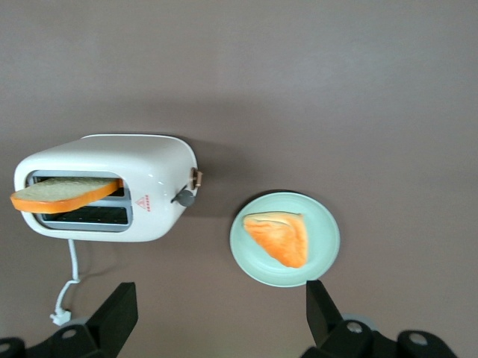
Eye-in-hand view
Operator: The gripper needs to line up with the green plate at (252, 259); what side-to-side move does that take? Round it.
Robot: 0.03 m to the right
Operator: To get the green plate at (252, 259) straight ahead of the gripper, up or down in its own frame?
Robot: down
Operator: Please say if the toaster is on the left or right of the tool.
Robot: left
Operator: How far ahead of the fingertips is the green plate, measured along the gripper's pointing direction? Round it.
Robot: about 0.40 m
